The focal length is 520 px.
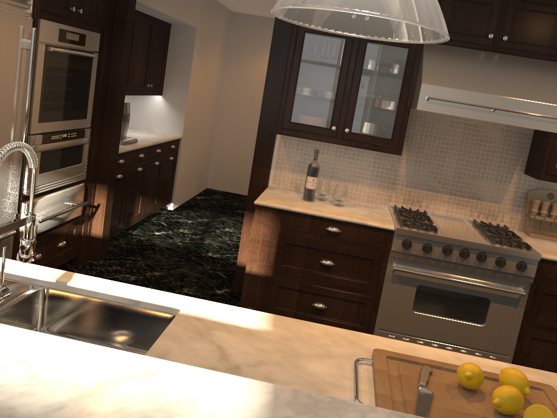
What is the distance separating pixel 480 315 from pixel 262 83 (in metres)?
4.92

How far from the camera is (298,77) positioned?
3.61 m

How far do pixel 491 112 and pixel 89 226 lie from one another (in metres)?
3.17

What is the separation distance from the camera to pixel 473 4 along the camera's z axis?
335cm

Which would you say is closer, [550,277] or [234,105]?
[550,277]

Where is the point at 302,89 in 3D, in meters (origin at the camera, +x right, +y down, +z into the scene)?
(0.17, -0.84, 3.62)

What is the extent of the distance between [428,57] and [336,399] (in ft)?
9.16

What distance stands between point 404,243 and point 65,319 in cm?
216

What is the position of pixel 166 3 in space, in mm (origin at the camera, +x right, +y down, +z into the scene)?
(-1059, -1939, 4831)

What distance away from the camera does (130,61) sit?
16.5ft

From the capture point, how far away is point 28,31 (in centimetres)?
300

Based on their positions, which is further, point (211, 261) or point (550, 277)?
point (211, 261)

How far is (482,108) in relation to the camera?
320 centimetres

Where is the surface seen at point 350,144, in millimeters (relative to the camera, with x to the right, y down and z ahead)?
(507, -450, 3651)

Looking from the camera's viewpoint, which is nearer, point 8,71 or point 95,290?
point 95,290

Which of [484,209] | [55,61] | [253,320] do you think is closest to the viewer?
[253,320]

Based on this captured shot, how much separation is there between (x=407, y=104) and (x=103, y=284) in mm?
2454

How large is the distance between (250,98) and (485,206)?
438 centimetres

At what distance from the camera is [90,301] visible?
1.83 metres

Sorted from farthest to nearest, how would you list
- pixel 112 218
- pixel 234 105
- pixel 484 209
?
1. pixel 234 105
2. pixel 112 218
3. pixel 484 209

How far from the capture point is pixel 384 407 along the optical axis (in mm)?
1368

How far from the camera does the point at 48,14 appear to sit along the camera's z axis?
3.15 metres

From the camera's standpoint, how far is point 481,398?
4.88ft
